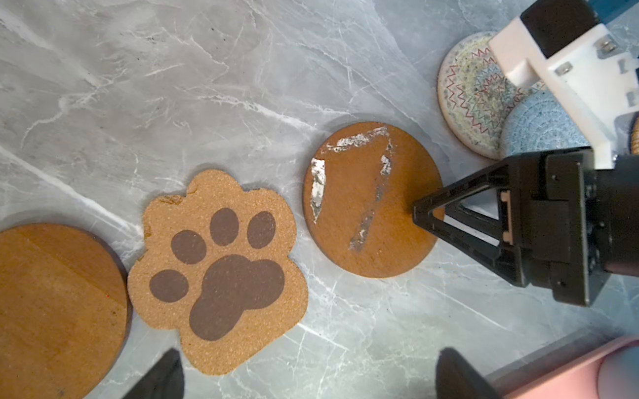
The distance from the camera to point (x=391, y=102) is 27.2 cm.
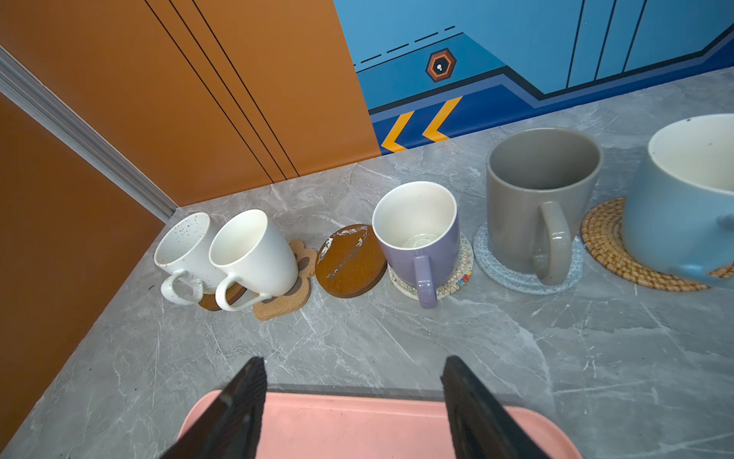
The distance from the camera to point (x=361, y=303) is 32.6 cm.
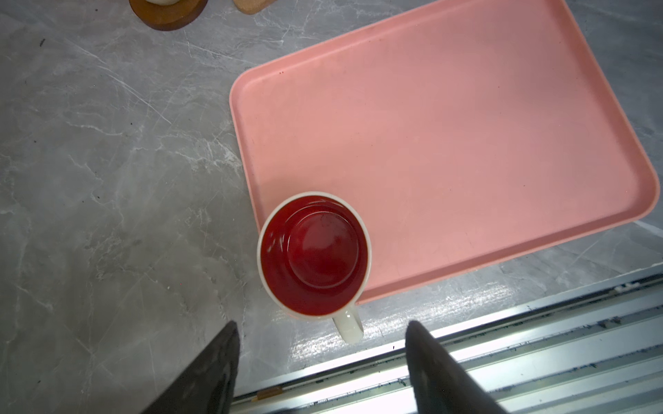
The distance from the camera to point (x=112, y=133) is 29.7 cm.
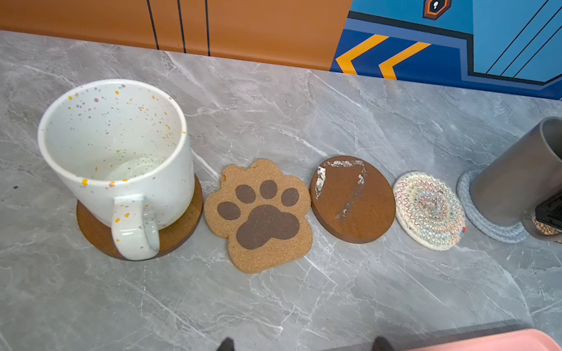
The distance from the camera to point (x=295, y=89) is 42.8 cm.
